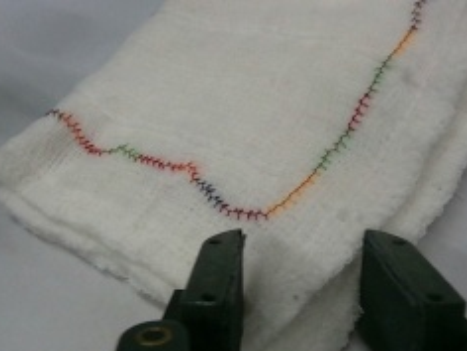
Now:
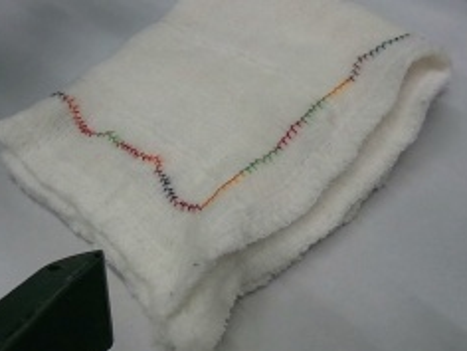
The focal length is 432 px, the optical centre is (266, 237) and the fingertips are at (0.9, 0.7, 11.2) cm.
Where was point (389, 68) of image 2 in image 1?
[466, 2]
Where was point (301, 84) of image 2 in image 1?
[355, 47]
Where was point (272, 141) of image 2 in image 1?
[339, 123]
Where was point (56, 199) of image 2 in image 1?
[70, 233]
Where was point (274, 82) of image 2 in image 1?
[319, 52]
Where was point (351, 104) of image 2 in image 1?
[427, 55]
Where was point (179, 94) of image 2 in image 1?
[202, 86]
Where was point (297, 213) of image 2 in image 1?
[402, 195]
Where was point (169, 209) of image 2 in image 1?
[220, 220]
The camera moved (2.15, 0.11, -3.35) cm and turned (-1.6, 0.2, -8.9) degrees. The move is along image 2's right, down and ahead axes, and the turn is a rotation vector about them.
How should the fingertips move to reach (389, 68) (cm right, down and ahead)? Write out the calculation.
Same point in image 1: (466, 2)
Lens distortion: small
Without the rotation = (466, 2) rotated by (1.6, -0.2, 8.9) degrees = (502, 21)
Shift in x = 502 − 389 = 113 px
Pixels from centre = 502 − 266 = 236 px
Depth = (focal length × move right − pixels from centre × move ahead) / shift = (432 × 2.15 − 236 × (-3.35)) / 113 = (928.8 − (-790.6)) / 113 = 1719.4 / 113 = 15.2 cm
Right of the camera = (x − centre x) × depth / focal length = (389 − 266) × 15.2 / 432 = 4.3 cm
Down from the camera = (y − centre y) × depth / focal length = (68 − 237) × 15.2 / 432 = -5.9 cm
From the fingertips = (right, down, depth) − fingertips = (4.3, -5.9, 15.2) − (0.9, 0.7, 11.2) = (3.4, -6.6, 4.0) cm
Would the fingertips close on that exact spot? no
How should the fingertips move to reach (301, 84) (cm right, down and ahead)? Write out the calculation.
Same point in image 1: (355, 47)
Lens distortion: small
Without the rotation = (355, 47) rotated by (1.6, -0.2, 8.9) degrees = (384, 49)
Shift in x = 384 − 301 = 83 px
Pixels from centre = 384 − 266 = 118 px
Depth = (focal length × move right − pixels from centre × move ahead) / shift = (432 × 2.15 − 118 × (-3.35)) / 83 = (928.8 − (-395.3)) / 83 = 1324.1 / 83 = 16.0 cm
Right of the camera = (x − centre x) × depth / focal length = (301 − 266) × 16.0 / 432 = 1.3 cm
Down from the camera = (y − centre y) × depth / focal length = (84 − 237) × 16.0 / 432 = -5.7 cm
From the fingertips = (right, down, depth) − fingertips = (1.3, -5.7, 16.0) − (0.9, 0.7, 11.2) = (0.4, -6.4, 4.8) cm
Would the fingertips close on that exact spot? no
